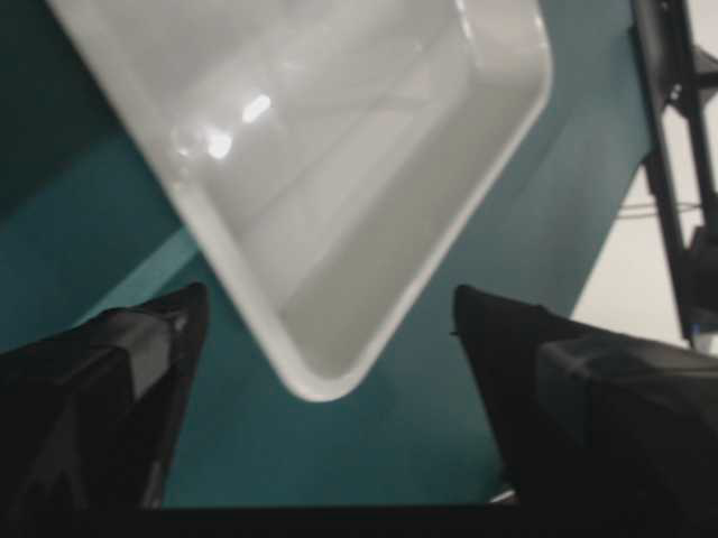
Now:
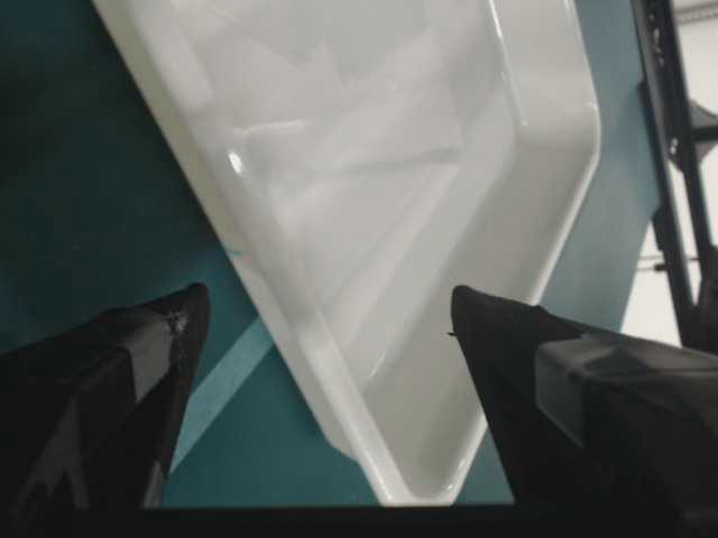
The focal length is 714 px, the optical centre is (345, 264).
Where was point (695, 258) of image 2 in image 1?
[696, 205]
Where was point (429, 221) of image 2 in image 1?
[368, 152]
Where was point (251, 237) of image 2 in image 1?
[151, 149]
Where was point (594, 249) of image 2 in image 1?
[564, 188]
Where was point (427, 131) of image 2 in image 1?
[369, 70]
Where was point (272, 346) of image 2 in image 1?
[197, 253]
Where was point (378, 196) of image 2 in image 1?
[312, 127]
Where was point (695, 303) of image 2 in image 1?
[686, 248]
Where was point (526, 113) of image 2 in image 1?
[482, 55]
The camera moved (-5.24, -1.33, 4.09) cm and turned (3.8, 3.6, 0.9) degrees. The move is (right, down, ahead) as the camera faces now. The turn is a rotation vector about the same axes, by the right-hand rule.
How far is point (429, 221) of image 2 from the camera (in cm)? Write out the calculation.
Match in image 1: (368, 152)
Lens distortion: small
Without the rotation = (368, 152) rotated by (-3.8, -3.6, -0.9) degrees = (322, 200)
Shift in x = 322 - 429 = -107 px
Pixels from centre = 322 - 345 = -23 px
Depth = (focal length × move right - pixels from centre × move ahead) / shift = (714 × (-5.24) - (-23) × 4.09) / (-107) = (-3741.36 - (-94.07)) / (-107) = -3647.29 / (-107) = 34.1 cm
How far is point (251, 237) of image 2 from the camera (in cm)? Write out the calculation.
Match in image 1: (151, 149)
Lens distortion: small
Without the rotation = (151, 149) rotated by (-3.8, -3.6, -0.9) degrees = (102, 199)
Shift in x = 102 - 251 = -149 px
Pixels from centre = 102 - 345 = -243 px
Depth = (focal length × move right - pixels from centre × move ahead) / shift = (714 × (-5.24) - (-243) × 4.09) / (-149) = (-3741.36 - (-993.87)) / (-149) = -2747.49 / (-149) = 18.4 cm
